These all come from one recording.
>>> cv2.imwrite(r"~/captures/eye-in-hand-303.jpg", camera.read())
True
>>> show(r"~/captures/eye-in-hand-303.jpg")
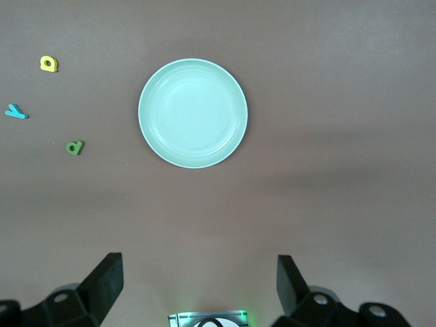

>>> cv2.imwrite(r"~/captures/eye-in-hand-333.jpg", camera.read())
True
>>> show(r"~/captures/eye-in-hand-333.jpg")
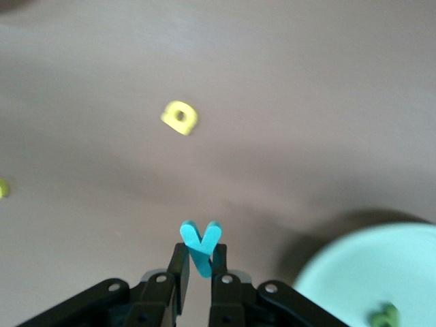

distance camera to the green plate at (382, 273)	25 cm
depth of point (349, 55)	21 cm
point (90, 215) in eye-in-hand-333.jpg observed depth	28 cm
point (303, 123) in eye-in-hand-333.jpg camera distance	23 cm
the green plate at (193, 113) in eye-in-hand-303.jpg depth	50 cm
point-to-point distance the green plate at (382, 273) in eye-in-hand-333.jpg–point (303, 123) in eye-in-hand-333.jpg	16 cm
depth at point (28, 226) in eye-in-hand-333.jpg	30 cm
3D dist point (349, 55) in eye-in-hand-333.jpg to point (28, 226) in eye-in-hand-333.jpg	37 cm
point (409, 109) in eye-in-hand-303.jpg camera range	51 cm
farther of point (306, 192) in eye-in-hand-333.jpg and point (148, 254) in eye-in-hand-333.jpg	Point (148, 254) in eye-in-hand-333.jpg
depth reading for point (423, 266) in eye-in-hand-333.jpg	24 cm
